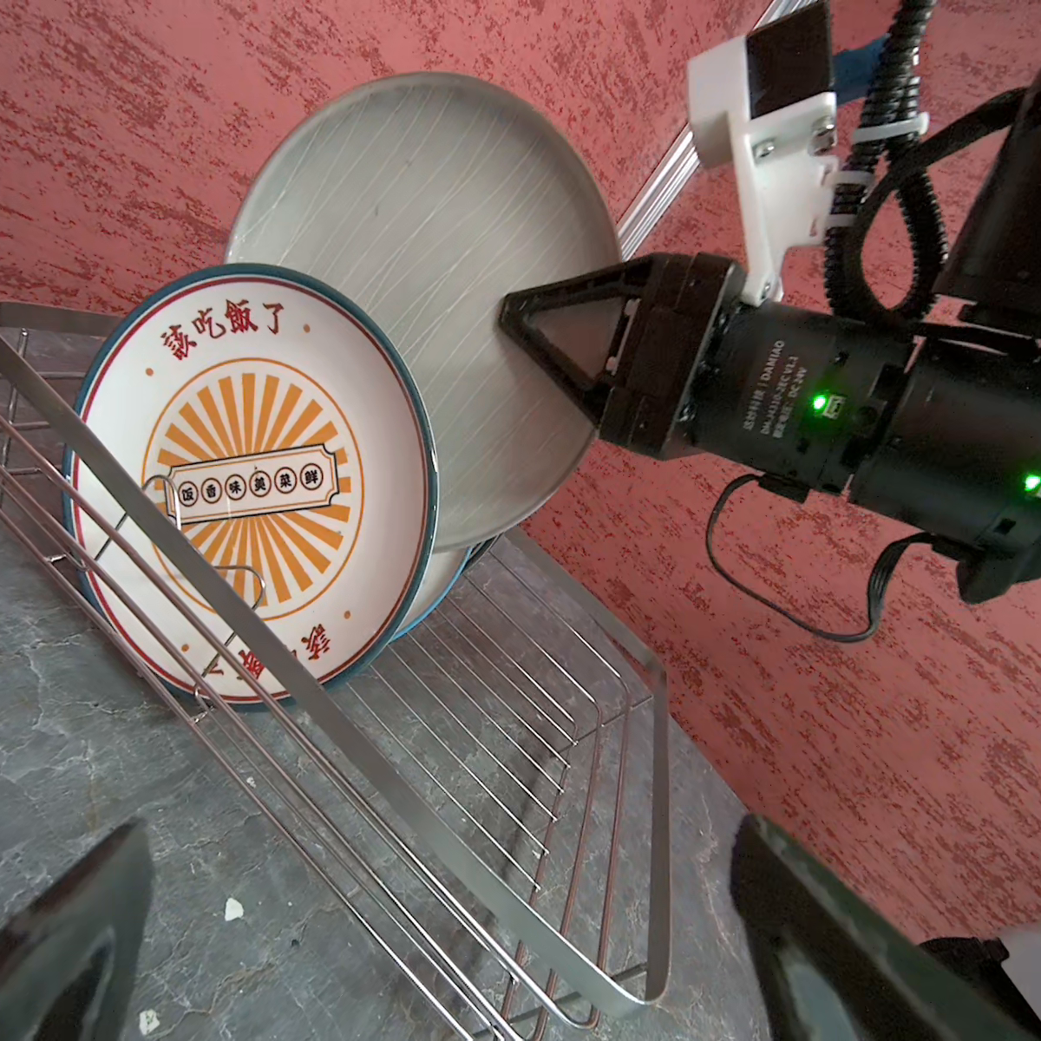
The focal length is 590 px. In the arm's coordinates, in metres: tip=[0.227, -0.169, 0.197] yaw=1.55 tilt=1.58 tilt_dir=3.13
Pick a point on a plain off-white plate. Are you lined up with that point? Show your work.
Plain off-white plate: at (426, 271)
Spot straight below the gripper: below the image
Gap right in the image ~ -0.038 m
Gap up in the image ~ 0.246 m
Image right, in the arm's axes = (cos(yaw), sin(yaw)) = (cos(1.55), sin(1.55)) = (0.021, 1.000)
Image up, in the arm's axes = (-sin(yaw), cos(yaw)) = (-1.000, 0.021)
Move = gap right * image right + gap up * image up = -0.038 * (0.021, 1.000) + 0.246 * (-1.000, 0.021) = (-0.247, -0.033) m
Target = tip + move = (0.227, -0.169) + (-0.247, -0.033) = (-0.020, -0.202) m
Distance to move = sqrt((-0.247)**2 + (-0.033)**2) = 0.249 m
Lined up (within 0.02 m)? 0.249 >= 0.02, so no
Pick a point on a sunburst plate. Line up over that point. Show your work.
Sunburst plate: at (247, 487)
Spot straight below the gripper: below the image
Gap right in the image ~ -0.061 m
Gap up in the image ~ 0.217 m
Image right, in the arm's axes = (cos(yaw), sin(yaw)) = (cos(1.55), sin(1.55)) = (0.021, 1.000)
Image up, in the arm's axes = (-sin(yaw), cos(yaw)) = (-1.000, 0.021)
Move = gap right * image right + gap up * image up = -0.061 * (0.021, 1.000) + 0.217 * (-1.000, 0.021) = (-0.218, -0.056) m
Target = tip + move = (0.227, -0.169) + (-0.218, -0.056) = (0.009, -0.225) m
Distance to move = sqrt((-0.218)**2 + (-0.056)**2) = 0.225 m
Lined up before the move (within 0.02 m)? 0.225 >= 0.02, so no
